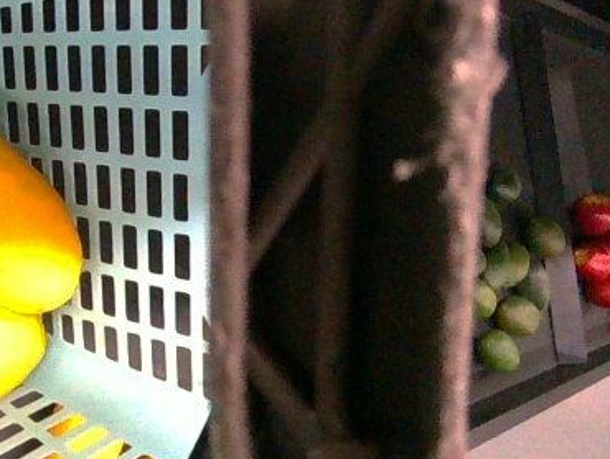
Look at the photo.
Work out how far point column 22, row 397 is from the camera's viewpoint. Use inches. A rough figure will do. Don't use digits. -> twelve inches
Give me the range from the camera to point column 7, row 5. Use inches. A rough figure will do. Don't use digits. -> eleven inches
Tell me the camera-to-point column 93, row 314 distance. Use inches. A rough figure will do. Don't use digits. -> twelve inches
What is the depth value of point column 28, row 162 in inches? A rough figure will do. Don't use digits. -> twelve inches
